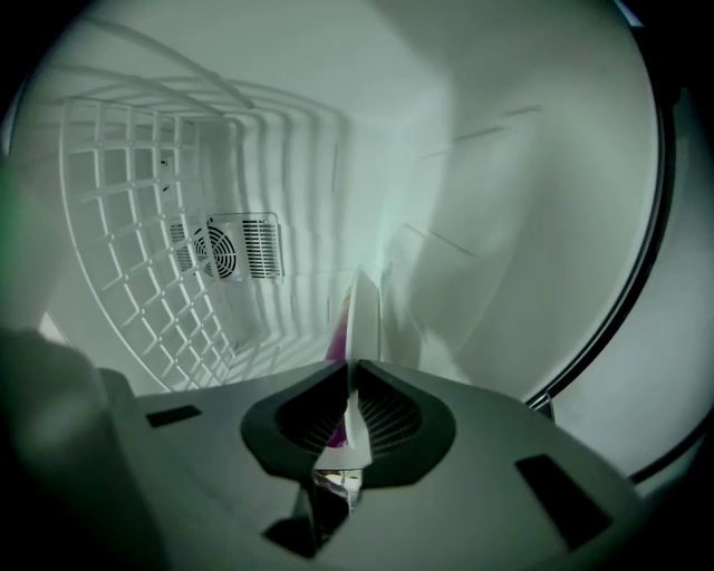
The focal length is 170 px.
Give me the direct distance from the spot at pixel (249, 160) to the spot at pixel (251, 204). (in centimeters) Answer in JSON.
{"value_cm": 5.5}

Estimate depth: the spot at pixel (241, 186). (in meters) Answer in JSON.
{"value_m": 0.169}

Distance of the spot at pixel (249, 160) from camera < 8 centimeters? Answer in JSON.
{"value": false}

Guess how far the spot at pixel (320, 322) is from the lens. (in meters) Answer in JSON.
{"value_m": 0.289}

